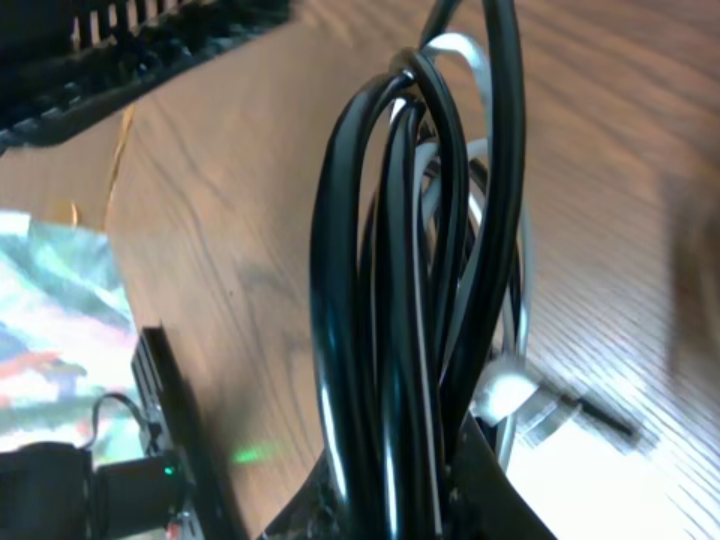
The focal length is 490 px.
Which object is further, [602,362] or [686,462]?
[602,362]

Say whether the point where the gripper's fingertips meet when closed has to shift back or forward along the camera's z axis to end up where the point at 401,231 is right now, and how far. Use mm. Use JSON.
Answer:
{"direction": "back", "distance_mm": 24}

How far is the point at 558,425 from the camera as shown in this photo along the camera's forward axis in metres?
0.209

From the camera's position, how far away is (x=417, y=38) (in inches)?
11.87

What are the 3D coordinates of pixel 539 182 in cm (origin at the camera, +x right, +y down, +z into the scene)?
(8.6, -4.2, 22.7)

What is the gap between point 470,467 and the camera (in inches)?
2.67

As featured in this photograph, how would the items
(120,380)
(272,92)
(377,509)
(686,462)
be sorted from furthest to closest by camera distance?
(120,380) > (272,92) > (686,462) > (377,509)

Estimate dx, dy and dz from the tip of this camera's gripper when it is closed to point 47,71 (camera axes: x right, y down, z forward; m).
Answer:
(-0.074, -0.077, 0.014)

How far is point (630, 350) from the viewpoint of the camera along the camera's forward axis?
0.188m

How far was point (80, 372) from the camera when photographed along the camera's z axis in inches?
41.34

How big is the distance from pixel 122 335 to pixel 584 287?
3.376ft

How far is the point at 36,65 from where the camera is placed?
4.21 inches

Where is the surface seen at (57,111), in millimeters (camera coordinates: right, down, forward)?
(-68, -36, 114)

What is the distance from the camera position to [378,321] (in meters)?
0.068

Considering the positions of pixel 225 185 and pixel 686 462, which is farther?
pixel 225 185

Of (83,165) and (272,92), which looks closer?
(272,92)

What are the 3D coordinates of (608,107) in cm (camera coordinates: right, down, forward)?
(10.8, -7.1, 20.3)

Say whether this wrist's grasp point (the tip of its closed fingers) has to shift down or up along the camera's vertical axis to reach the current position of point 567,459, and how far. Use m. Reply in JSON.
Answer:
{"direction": "down", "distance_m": 0.048}

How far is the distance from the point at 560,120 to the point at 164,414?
452 mm

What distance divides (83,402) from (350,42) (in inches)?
41.41

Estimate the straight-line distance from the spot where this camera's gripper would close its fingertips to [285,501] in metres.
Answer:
0.314

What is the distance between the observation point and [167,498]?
1.433ft

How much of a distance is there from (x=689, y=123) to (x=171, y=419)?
0.490 metres

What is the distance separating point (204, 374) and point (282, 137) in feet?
0.817

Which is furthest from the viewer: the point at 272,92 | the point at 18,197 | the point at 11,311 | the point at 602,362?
the point at 11,311

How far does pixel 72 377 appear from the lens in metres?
1.048

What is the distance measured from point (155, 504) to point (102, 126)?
61.1cm
